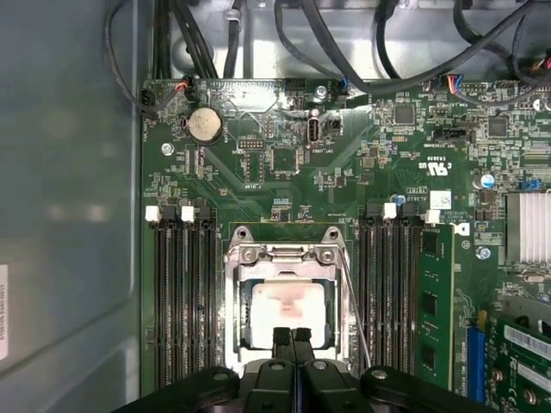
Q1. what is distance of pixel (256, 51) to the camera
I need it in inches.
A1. 8.9 inches.

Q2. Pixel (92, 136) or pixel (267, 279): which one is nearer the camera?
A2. Pixel (92, 136).

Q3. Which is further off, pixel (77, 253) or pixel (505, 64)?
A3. Pixel (505, 64).

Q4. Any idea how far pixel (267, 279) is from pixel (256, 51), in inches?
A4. 5.9 inches.

